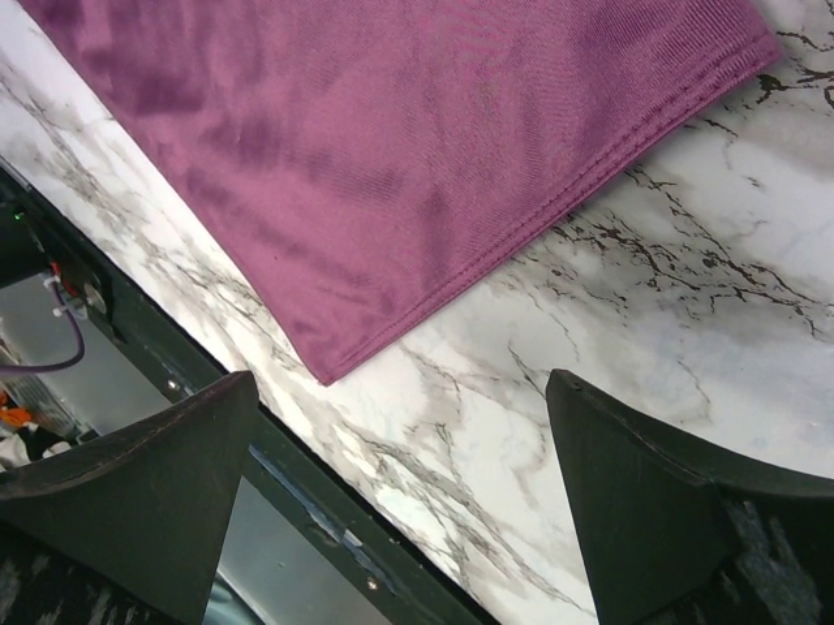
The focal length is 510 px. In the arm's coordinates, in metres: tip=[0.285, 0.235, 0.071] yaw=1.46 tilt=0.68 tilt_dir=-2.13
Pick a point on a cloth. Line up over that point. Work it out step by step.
Cloth: pixel (369, 150)
Where the gripper would land: (495, 297)
Error right in the image ≈ -0.053 m
Error up in the image ≈ 0.045 m
Image right, in the arm's axes = (cos(yaw), sin(yaw)) = (cos(1.46), sin(1.46)) = (0.111, 0.994)
Image up, in the arm's axes = (-sin(yaw), cos(yaw)) = (-0.994, 0.111)
Move = error right × image right + error up × image up = -0.053 × (0.111, 0.994) + 0.045 × (-0.994, 0.111) = (-0.051, -0.048) m
New position = tip + move = (0.285, 0.235) + (-0.051, -0.048) = (0.234, 0.187) m
Distance to move = √((-0.051)² + (-0.048)²) = 0.070 m
Already lined up (within 0.02 m)? 0.070 ≥ 0.02, so no
